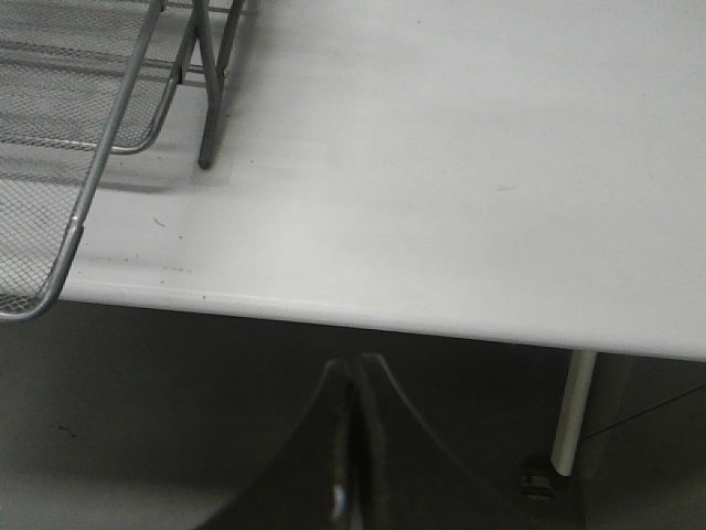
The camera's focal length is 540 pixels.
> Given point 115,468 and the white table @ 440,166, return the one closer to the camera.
white table @ 440,166
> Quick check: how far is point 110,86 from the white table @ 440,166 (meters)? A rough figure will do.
0.28
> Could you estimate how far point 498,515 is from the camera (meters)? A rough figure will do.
0.06
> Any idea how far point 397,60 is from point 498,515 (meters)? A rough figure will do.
0.50
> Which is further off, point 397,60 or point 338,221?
point 397,60
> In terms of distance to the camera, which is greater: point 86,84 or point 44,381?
point 44,381
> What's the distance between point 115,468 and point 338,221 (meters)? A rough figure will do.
0.83
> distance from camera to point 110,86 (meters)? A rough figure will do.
0.46
